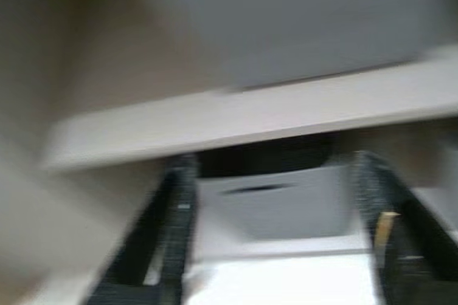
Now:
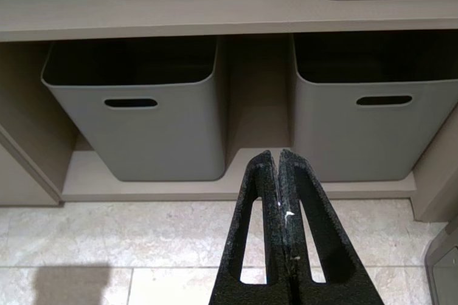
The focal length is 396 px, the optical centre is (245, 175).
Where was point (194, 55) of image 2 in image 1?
hidden
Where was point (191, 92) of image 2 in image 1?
[315, 180]
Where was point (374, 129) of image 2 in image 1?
out of view
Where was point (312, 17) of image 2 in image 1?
out of view
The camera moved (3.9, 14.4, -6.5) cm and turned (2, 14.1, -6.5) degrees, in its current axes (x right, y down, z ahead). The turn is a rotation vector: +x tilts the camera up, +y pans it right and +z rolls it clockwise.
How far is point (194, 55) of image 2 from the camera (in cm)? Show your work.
Same point in image 1: hidden, so can't triangulate
Depth ~ 87.4 cm
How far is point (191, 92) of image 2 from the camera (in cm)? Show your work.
Same point in image 1: (315, 180)
Lens distortion: small
Without the rotation = (315, 180) rotated by (-2, -14.1, 6.5) degrees = (215, 196)
Shift in y = 196 - 92 = 104 px
Pixels from centre = 196 - 175 = 21 px
Depth = (focal length * move down - pixels from centre * move ahead) / shift = (396 * 14.4 - 21 * (-6.5)) / 104 = (5702.4 - (-136.5)) / 104 = 5838.9 / 104 = 56.1 cm
